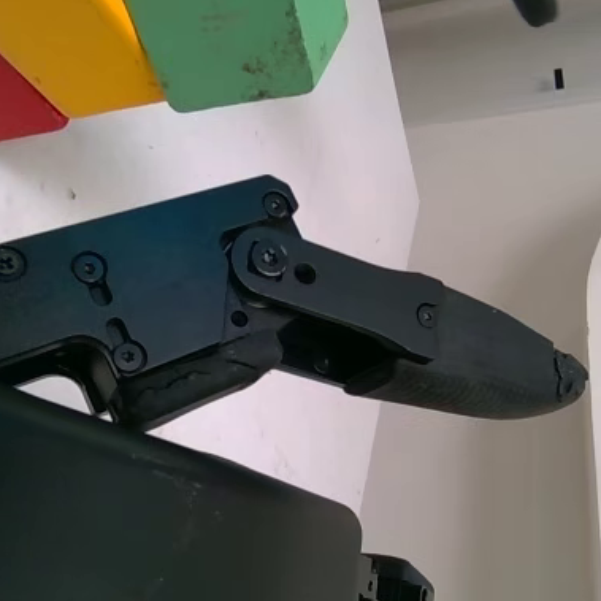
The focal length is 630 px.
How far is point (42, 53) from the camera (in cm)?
18.1
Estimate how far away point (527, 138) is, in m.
1.660
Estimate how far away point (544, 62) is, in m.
1.867
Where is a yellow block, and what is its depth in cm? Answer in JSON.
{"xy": [62, 27], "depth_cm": 17.1}
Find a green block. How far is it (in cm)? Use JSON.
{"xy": [227, 35], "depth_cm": 17.2}
